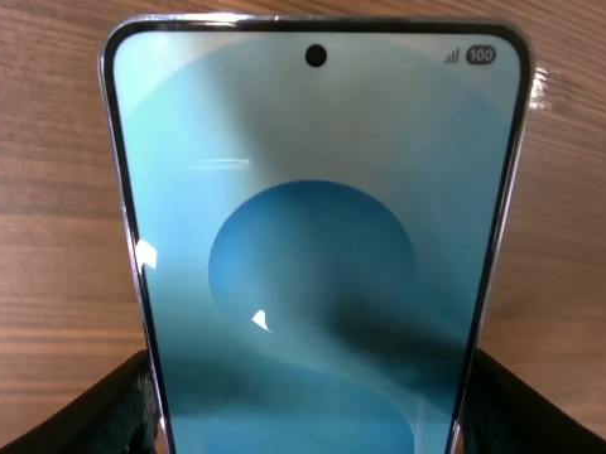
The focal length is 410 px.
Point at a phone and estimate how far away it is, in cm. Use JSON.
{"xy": [318, 133], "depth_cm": 7.0}
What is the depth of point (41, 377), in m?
0.178
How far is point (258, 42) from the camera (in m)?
0.065
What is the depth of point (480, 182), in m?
0.072
